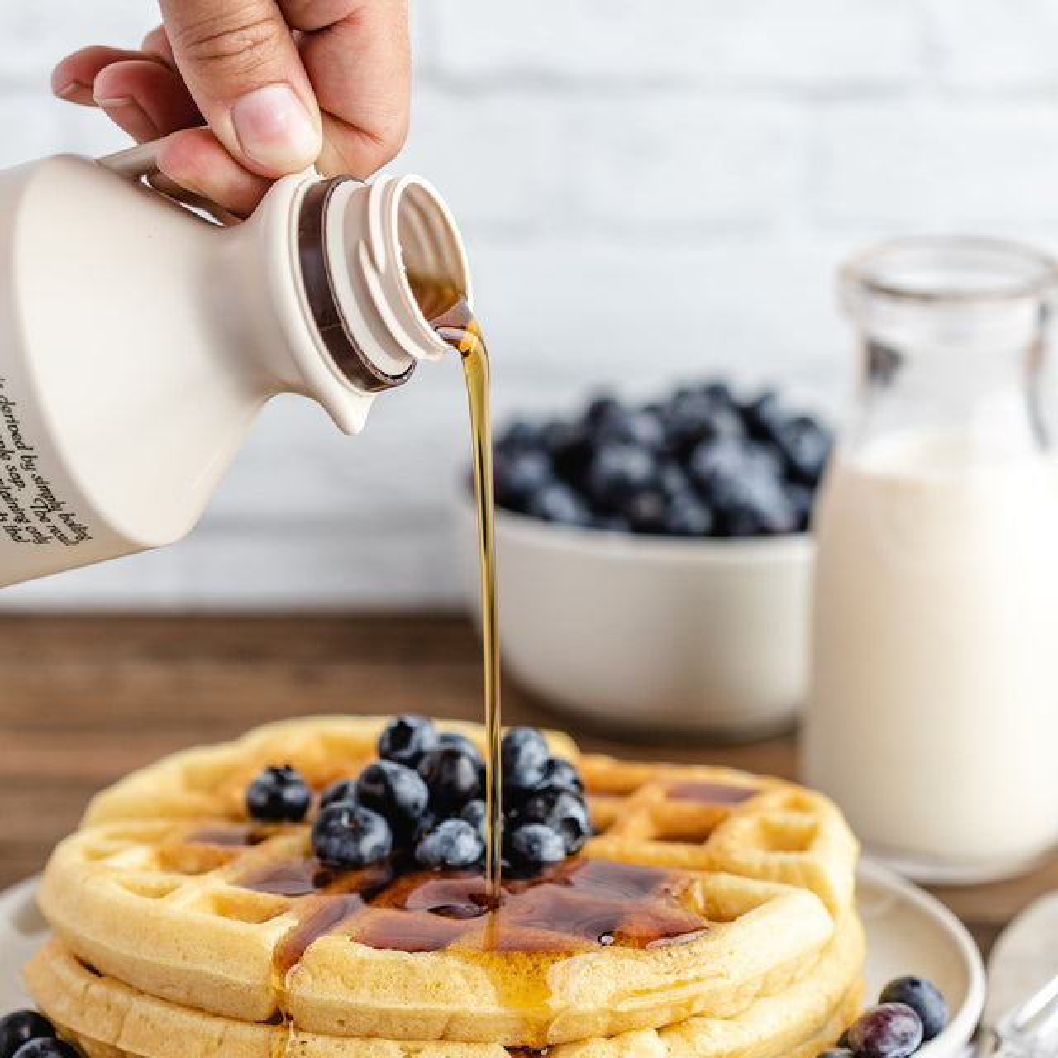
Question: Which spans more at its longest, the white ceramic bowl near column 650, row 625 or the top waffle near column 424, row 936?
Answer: top waffle

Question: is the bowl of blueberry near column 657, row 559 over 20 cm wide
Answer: no

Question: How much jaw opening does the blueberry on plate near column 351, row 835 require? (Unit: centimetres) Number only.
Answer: 1.8

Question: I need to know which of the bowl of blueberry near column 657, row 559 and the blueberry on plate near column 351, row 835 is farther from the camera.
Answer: bowl of blueberry

